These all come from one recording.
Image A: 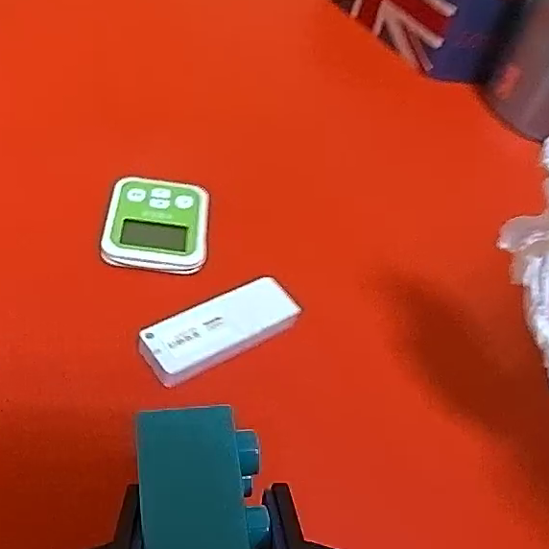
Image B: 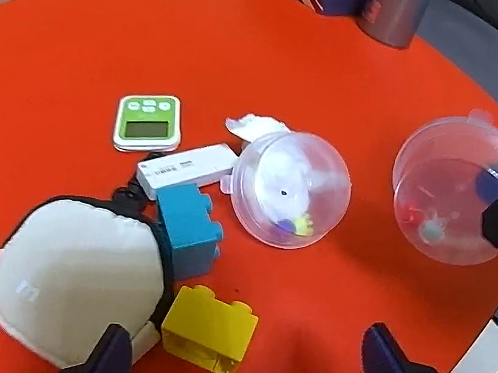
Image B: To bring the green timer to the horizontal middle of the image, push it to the right.
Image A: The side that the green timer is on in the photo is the left.
